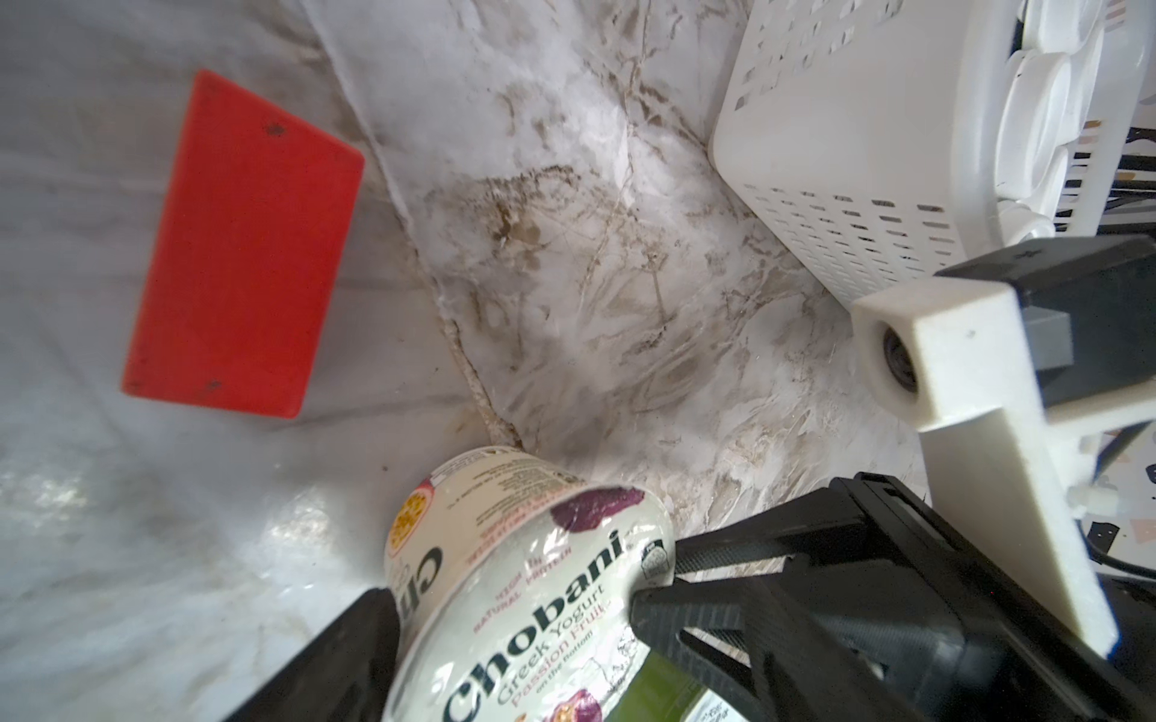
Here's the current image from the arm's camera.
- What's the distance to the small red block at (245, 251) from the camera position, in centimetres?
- It's 7.8 centimetres away.
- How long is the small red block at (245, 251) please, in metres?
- Around 0.055 metres, longest side.
